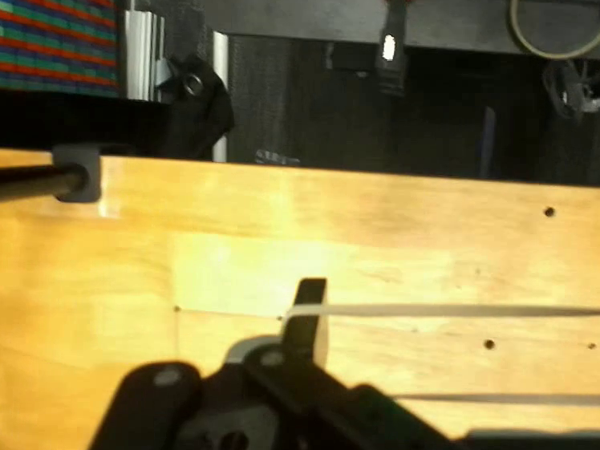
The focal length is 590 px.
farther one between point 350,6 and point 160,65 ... point 160,65
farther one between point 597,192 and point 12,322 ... point 12,322
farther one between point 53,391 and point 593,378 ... point 53,391
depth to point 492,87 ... 136.4 centimetres
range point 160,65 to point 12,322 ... 100.7 centimetres
